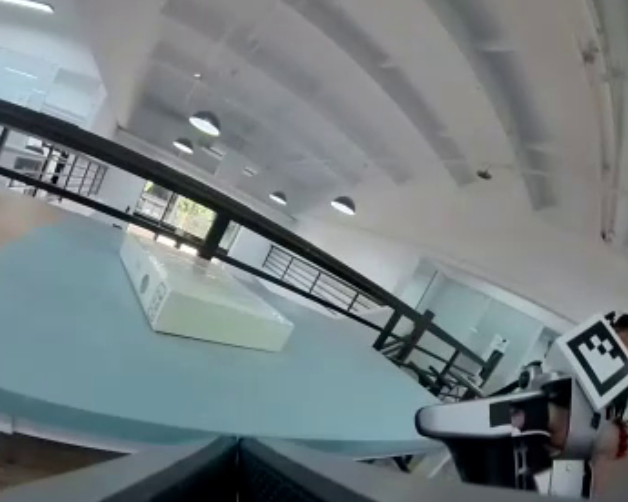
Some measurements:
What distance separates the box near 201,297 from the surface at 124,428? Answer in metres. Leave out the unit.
0.22

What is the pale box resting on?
A light blue tabletop.

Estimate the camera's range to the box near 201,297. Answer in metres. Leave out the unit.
0.35

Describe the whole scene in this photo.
A tilted view shows a pale box on a blue surface inside a bright, white-walled building. Dark railings run behind it, and lamps hang from a high ceiling. At the lower right is a black and white device with a square marker attached.

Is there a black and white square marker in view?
Yes, at the right side.

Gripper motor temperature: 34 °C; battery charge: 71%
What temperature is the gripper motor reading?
The gripper motor is reading 34 °C.

